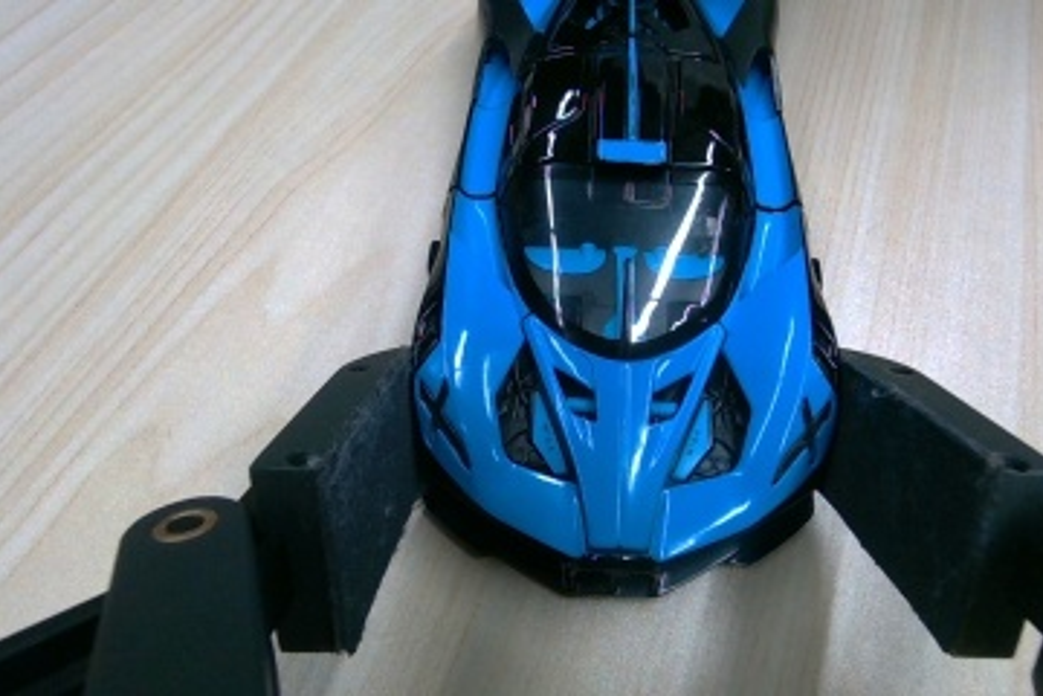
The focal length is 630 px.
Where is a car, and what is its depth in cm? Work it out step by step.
Position in the image: (627, 346)
Edge pixels: (424, 297), (821, 297)
Apparent size = 821 − 424 = 397 px
Physical size ≈ 5.8 cm
Depth = focal length × physical size ÷ apparent size = 630 × 5.8 ÷ 397 = 9.2 cm
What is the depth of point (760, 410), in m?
0.084
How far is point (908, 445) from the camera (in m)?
0.074
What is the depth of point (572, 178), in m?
0.096
